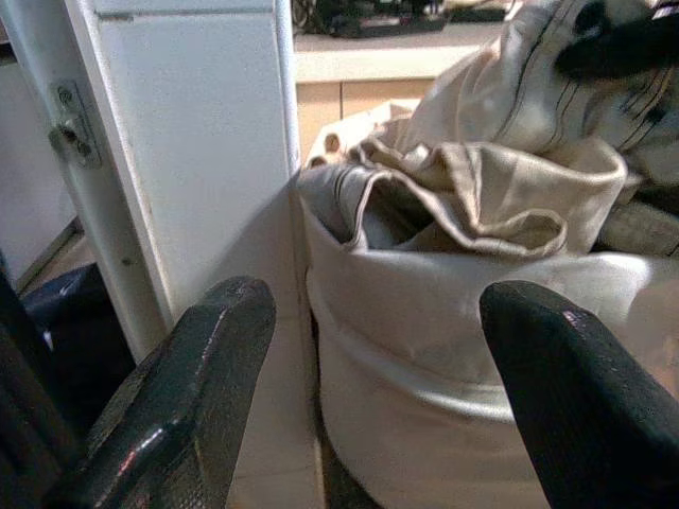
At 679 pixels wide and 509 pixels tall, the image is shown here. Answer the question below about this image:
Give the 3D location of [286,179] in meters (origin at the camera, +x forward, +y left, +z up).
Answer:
(0.351, 0.046, 0.062)

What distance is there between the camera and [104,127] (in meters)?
0.289

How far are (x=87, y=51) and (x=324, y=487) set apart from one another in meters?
0.551

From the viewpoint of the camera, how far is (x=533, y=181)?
0.736 ft

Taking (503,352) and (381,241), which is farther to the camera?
(381,241)

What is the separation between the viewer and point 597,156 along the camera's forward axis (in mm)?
235

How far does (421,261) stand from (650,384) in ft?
0.590

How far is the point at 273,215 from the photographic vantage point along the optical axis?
1.201 feet

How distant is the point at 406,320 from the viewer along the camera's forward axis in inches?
10.41

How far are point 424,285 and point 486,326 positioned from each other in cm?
14.3

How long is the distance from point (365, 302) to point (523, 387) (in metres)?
0.192

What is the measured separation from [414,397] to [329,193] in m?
0.149

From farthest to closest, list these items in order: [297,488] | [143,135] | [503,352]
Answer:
[297,488]
[143,135]
[503,352]

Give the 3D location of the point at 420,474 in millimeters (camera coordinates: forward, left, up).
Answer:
(340, -62, -175)

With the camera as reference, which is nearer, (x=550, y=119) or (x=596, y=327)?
(x=596, y=327)

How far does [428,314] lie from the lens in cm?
25.5

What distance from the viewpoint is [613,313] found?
0.236 metres

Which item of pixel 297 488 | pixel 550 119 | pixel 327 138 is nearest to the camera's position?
pixel 550 119

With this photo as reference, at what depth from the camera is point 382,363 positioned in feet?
0.978

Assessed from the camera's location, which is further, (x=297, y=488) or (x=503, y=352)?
(x=297, y=488)

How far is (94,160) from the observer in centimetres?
30.1

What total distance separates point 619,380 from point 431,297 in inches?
7.32

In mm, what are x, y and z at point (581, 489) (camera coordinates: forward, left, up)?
(66, -37, -36)
